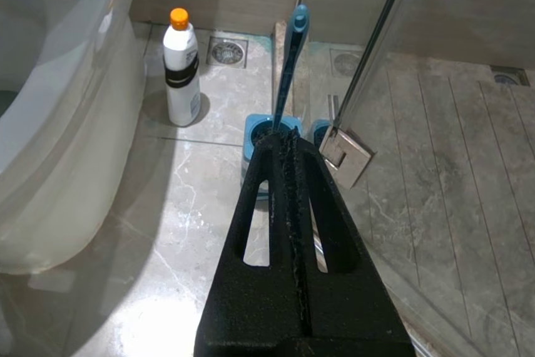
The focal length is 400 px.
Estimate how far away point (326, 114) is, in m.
0.580
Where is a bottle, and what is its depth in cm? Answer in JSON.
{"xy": [181, 69], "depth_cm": 75.5}
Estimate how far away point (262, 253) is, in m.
0.748
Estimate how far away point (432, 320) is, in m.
0.656
